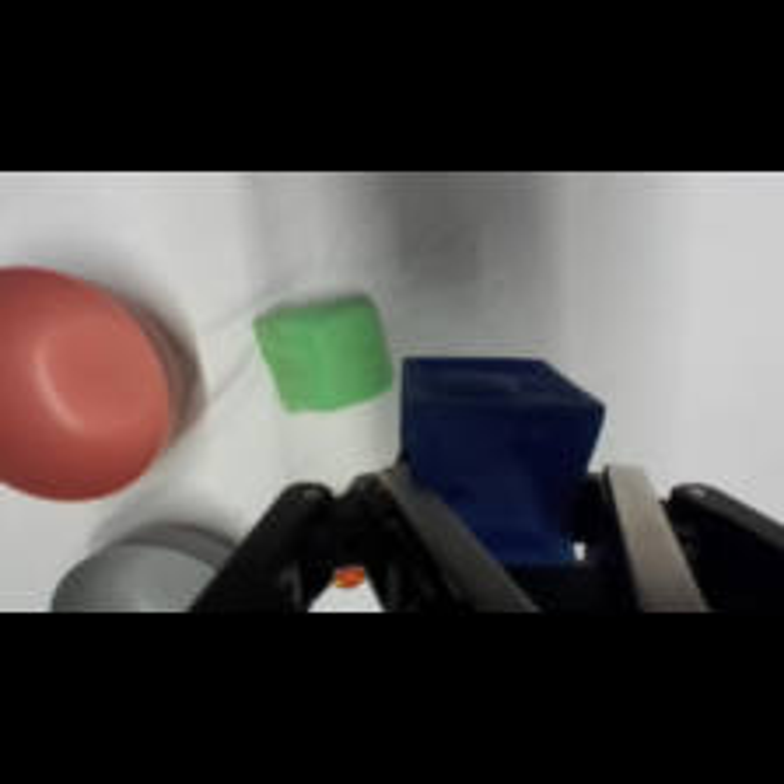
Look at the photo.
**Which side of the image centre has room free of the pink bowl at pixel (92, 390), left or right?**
Right.

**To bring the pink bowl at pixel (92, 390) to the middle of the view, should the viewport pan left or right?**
Left.

